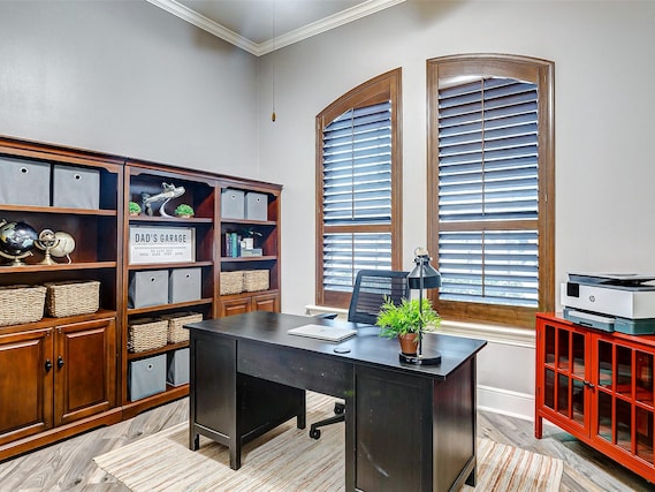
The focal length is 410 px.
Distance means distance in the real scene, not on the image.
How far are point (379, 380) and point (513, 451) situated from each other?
50.0 inches

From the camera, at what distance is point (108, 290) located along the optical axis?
2.96 meters

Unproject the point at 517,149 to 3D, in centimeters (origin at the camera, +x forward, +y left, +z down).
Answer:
(290, -136, -69)

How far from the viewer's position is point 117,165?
2.86m

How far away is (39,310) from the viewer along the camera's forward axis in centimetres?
252

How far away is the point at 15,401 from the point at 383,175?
2984mm

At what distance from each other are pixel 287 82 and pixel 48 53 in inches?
81.8

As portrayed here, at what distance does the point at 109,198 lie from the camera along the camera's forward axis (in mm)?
2919

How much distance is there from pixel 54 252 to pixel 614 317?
3.37 meters

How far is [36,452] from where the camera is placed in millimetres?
2452

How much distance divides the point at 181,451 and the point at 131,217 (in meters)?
1.60

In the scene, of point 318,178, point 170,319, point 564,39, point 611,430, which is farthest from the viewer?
point 318,178

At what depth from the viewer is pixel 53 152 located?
254 cm

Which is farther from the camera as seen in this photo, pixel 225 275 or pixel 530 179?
pixel 225 275

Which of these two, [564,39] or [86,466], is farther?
[564,39]

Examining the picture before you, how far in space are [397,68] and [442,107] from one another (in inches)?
22.2

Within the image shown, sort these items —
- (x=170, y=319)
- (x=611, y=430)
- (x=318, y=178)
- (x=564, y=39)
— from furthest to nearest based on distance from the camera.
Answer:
1. (x=318, y=178)
2. (x=170, y=319)
3. (x=564, y=39)
4. (x=611, y=430)

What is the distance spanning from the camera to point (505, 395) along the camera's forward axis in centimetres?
294

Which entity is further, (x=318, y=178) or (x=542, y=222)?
(x=318, y=178)

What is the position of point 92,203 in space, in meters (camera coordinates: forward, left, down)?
(2.78, 1.59, -0.29)

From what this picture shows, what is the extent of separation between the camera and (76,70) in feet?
9.93

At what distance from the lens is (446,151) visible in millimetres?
3214

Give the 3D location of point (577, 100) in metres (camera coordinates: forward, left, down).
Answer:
(2.68, -1.66, -0.96)
